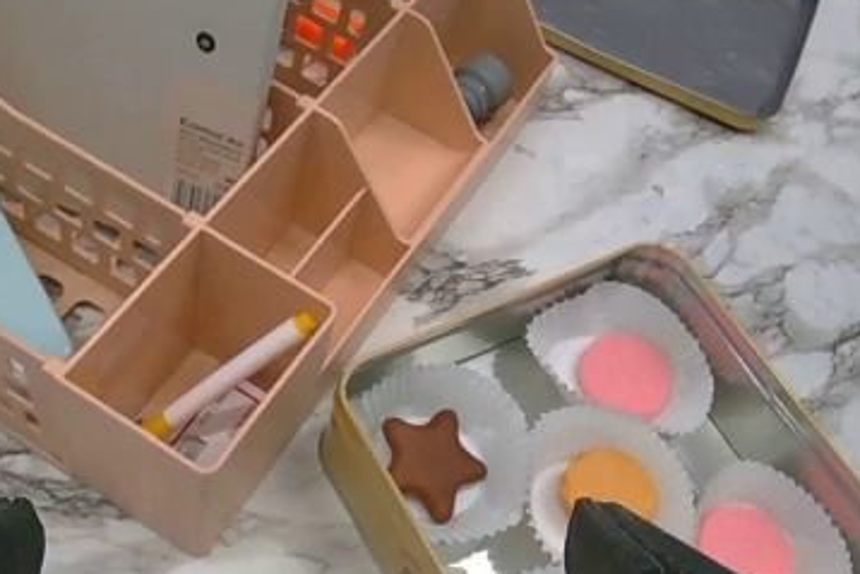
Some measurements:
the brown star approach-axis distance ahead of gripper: 159 millimeters
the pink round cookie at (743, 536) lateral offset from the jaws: right by 185 millimeters
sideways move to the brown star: right by 46 millimeters
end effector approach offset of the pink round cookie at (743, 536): 140 millimeters
